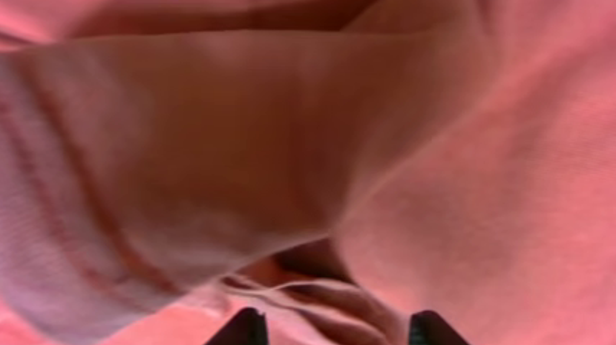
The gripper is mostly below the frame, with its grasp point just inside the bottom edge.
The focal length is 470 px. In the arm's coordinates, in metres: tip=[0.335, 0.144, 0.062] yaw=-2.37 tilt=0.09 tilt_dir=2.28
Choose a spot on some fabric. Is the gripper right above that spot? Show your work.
Fabric: pixel (347, 117)
Going straight down, the gripper lands at: (337, 167)
Error right in the image ≈ 0.003 m
Error up in the image ≈ 0.023 m
Image right, in the arm's axes = (cos(yaw), sin(yaw)) = (cos(-2.37), sin(-2.37)) = (-0.717, -0.697)
Image up, in the arm's axes = (-sin(yaw), cos(yaw)) = (0.697, -0.717)
Move = error right × image right + error up × image up = 0.003 × (-0.717, -0.697) + 0.023 × (0.697, -0.717) = (0.014, -0.019) m
Target = tip + move = (0.335, 0.144) + (0.014, -0.019) = (0.349, 0.125) m
Length of the move = √(0.014² + (-0.019)²) = 0.024 m
Lined up (within 0.02 m)? 0.024 ≥ 0.02, so no
